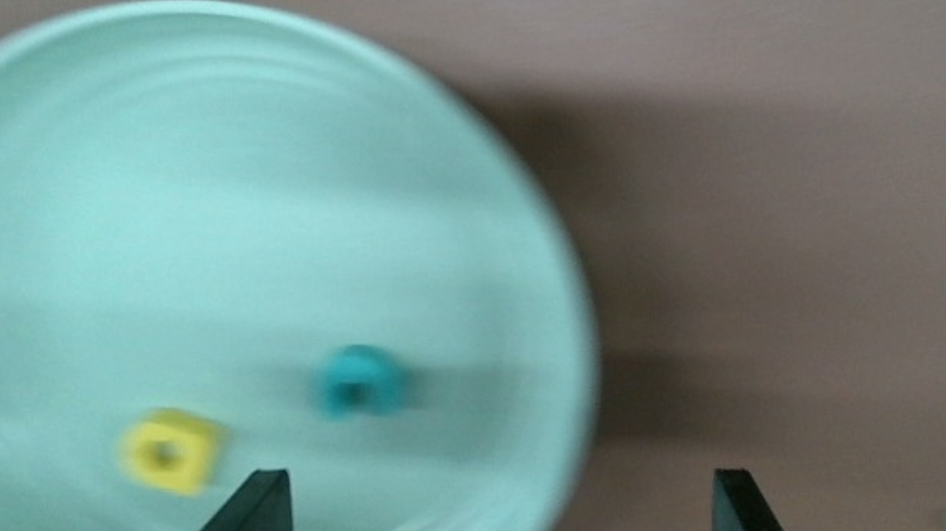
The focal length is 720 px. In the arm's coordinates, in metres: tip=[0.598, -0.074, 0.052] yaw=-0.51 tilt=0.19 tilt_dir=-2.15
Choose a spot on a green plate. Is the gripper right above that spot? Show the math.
Green plate: pixel (233, 225)
Going straight down, the gripper lands at: (515, 384)
Error right in the picture ~ -0.081 m
Error up in the picture ~ 0.048 m
Picture right, in the arm's axes = (cos(yaw), sin(yaw)) = (cos(-0.51), sin(-0.51)) = (0.873, -0.488)
Picture up, in the arm's axes = (-sin(yaw), cos(yaw)) = (0.488, 0.873)
Move = error right * picture right + error up * picture up = -0.081 * (0.873, -0.488) + 0.048 * (0.488, 0.873) = (-0.047, 0.081) m
Goal = tip + move = (0.598, -0.074) + (-0.047, 0.081) = (0.551, 0.007) m
Distance to move = sqrt((-0.047)**2 + 0.081**2) = 0.094 m
Lined up (within 0.02 m)? 0.094 >= 0.02, so no
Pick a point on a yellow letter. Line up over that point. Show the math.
Yellow letter: pixel (170, 450)
Going straight down, the gripper lands at: (515, 384)
Error right in the picture ~ -0.109 m
Error up in the picture ~ -0.024 m
Picture right, in the arm's axes = (cos(yaw), sin(yaw)) = (cos(-0.51), sin(-0.51)) = (0.873, -0.488)
Picture up, in the arm's axes = (-sin(yaw), cos(yaw)) = (0.488, 0.873)
Move = error right * picture right + error up * picture up = -0.109 * (0.873, -0.488) + (-0.024) * (0.488, 0.873) = (-0.107, 0.032) m
Goal = tip + move = (0.598, -0.074) + (-0.107, 0.032) = (0.491, -0.042) m
Distance to move = sqrt((-0.107)**2 + 0.032**2) = 0.112 m
Lined up before the move (within 0.02 m)? 0.112 >= 0.02, so no
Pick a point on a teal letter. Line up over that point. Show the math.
Teal letter: pixel (360, 380)
Going straight down, the gripper lands at: (515, 384)
Error right in the picture ~ -0.047 m
Error up in the picture ~ 0.000 m
Picture right, in the arm's axes = (cos(yaw), sin(yaw)) = (cos(-0.51), sin(-0.51)) = (0.873, -0.488)
Picture up, in the arm's axes = (-sin(yaw), cos(yaw)) = (0.488, 0.873)
Move = error right * picture right + error up * picture up = -0.047 * (0.873, -0.488) + 0.000 * (0.488, 0.873) = (-0.041, 0.023) m
Goal = tip + move = (0.598, -0.074) + (-0.041, 0.023) = (0.557, -0.051) m
Distance to move = sqrt((-0.041)**2 + 0.023**2) = 0.047 m
Lined up before the move (within 0.02 m)? 0.047 >= 0.02, so no
